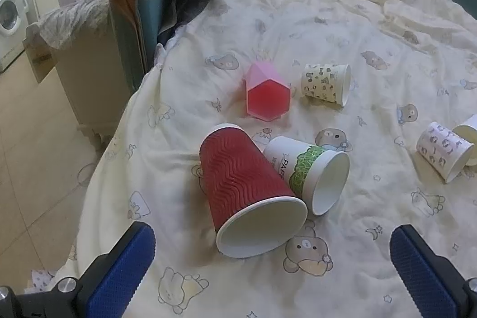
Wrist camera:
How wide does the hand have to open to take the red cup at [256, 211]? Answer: 70mm
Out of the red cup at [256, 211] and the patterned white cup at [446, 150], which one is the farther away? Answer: the patterned white cup
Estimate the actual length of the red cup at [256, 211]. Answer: 125mm
